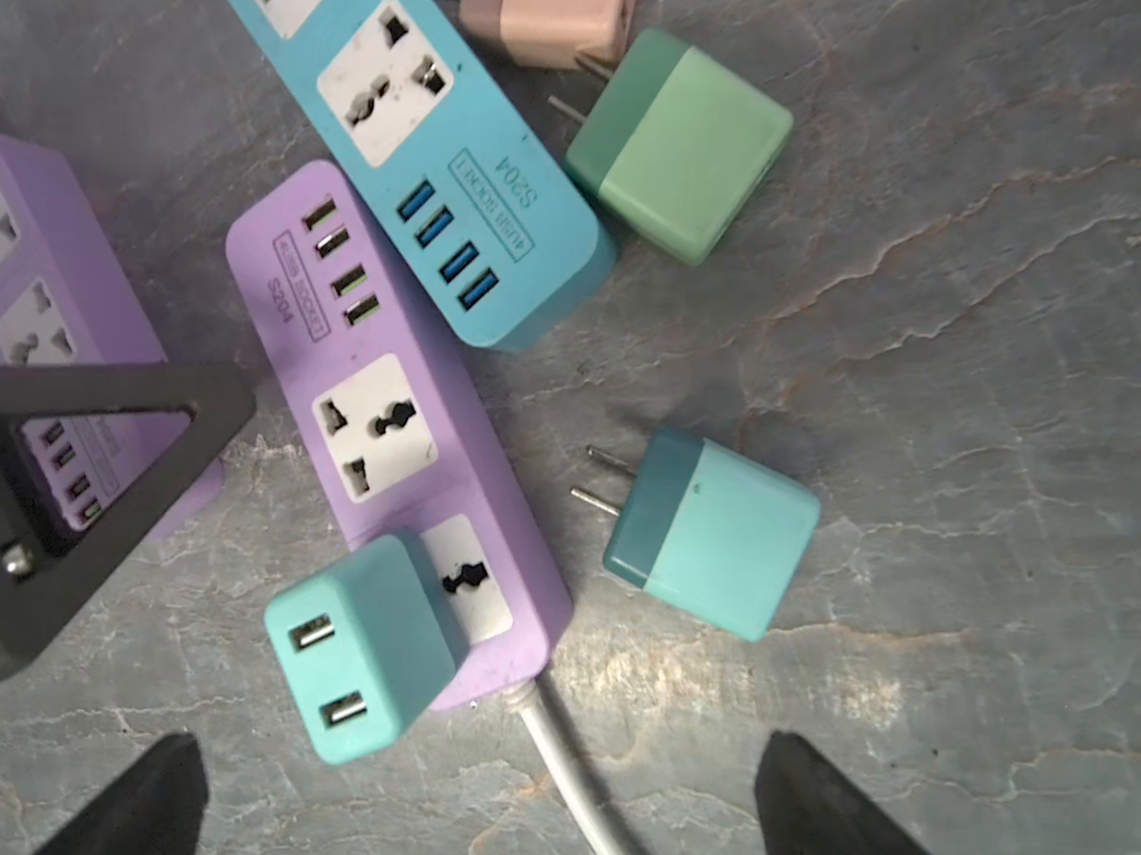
Q1. From the camera's view, the blue plastic power strip at x=492, y=188 is not on which side of the mint-green cube adapter: right or left?
A1. Right.

Q2. Is the lilac plastic power strip at x=395, y=432 neither right of the centre nor in the exact middle of the photo?
A2. Yes.

Q3. If the camera were centred on the teal cube-shaped USB plug and should pan to centre the mint-green cube adapter, which pan direction would be an error, right or left?
A3. Left.

